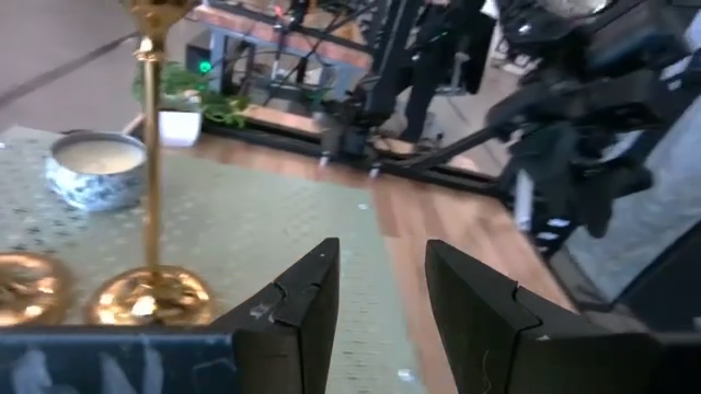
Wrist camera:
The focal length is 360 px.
The gripper backs away from the gold holder seen at 157,294 by moving to the right.
The vertical direction in the image that takes the gripper away from the gold holder seen at 157,294 is up.
Centring the patterned cup horizontally in the photo means moving it to the right.
In this shot, the vertical image direction of the patterned cup with respect to the gold holder seen at 157,294 is up.
